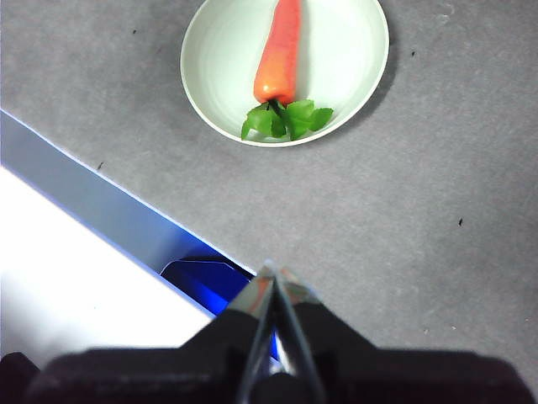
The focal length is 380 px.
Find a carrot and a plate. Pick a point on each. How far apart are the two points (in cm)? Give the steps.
Carrot: at (275, 80), depth: about 33.6 cm
Plate: at (345, 33), depth: about 37.5 cm
Difference in the image plane: about 9.0 cm
Depth difference = 37.5 - 33.6 = 3.9 cm
Total distance = sqrt(difference in the image plane^2 + depth difference^2) = sqrt(9.0^2 + 3.9^2) = 9.8 cm
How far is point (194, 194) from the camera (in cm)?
36.3
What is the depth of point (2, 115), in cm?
43.1
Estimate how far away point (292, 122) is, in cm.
33.8
